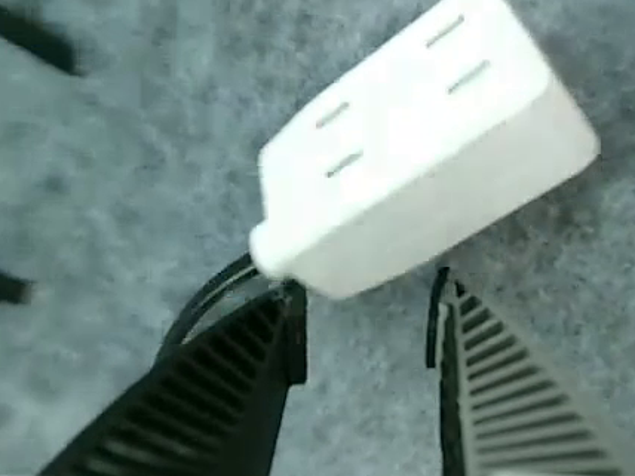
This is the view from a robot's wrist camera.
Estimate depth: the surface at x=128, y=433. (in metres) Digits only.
0.091
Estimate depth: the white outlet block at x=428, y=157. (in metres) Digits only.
0.093
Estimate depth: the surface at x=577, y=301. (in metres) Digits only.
0.131
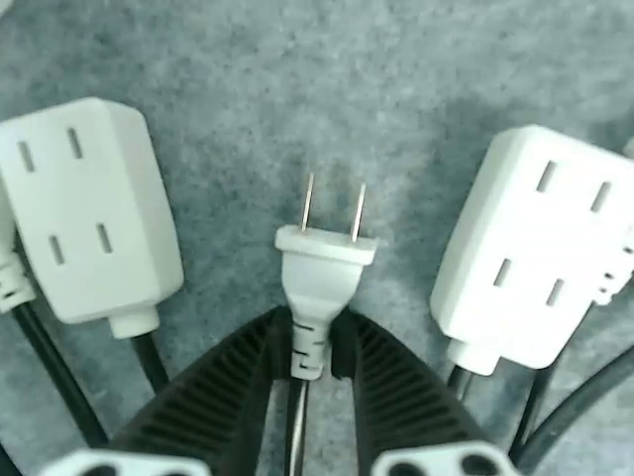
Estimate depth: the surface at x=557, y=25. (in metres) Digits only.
0.091
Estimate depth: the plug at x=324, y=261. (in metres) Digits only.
0.100
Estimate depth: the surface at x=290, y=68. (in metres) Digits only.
0.097
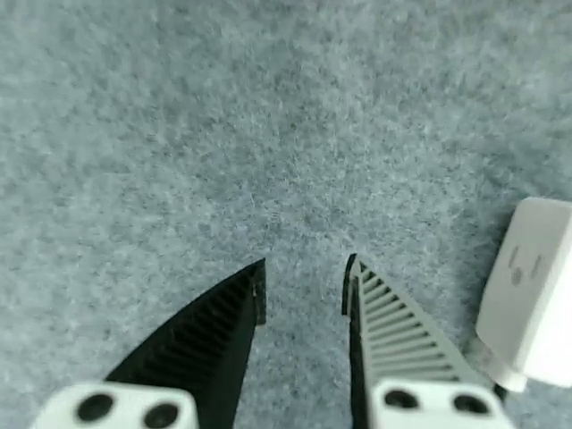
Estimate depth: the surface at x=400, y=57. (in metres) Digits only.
0.131
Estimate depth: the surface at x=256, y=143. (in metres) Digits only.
0.141
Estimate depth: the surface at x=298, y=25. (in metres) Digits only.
0.136
